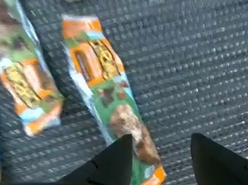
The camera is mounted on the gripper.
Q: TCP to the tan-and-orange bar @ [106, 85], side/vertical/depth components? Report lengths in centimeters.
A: left by 3.6 cm, up by 1.9 cm, forward by 4.7 cm
